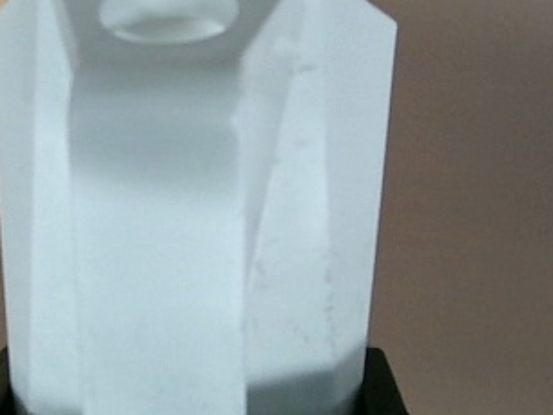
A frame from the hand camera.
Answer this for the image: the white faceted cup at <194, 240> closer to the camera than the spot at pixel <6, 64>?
Yes
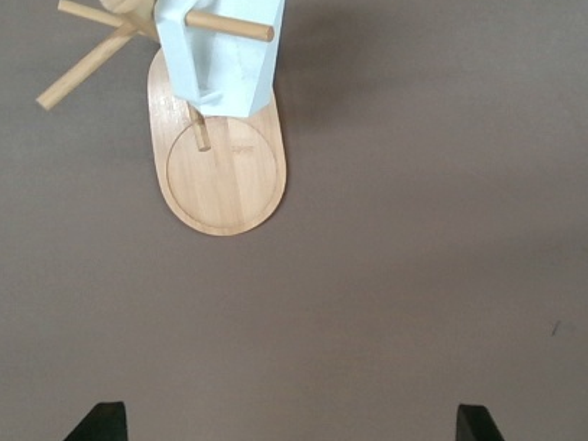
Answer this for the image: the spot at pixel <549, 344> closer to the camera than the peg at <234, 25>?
No
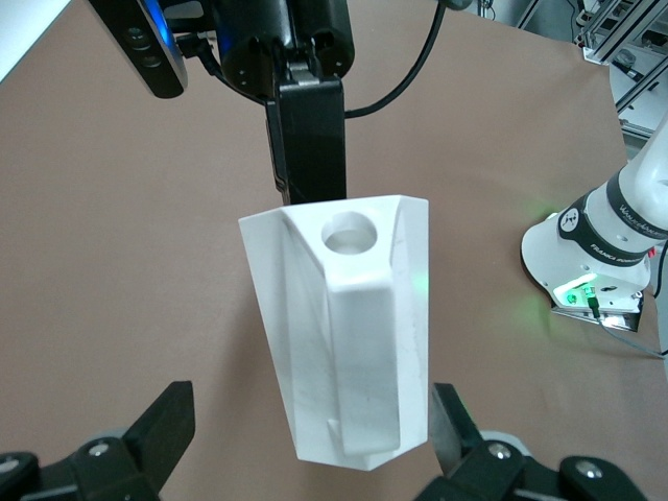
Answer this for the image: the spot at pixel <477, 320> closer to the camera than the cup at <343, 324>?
No
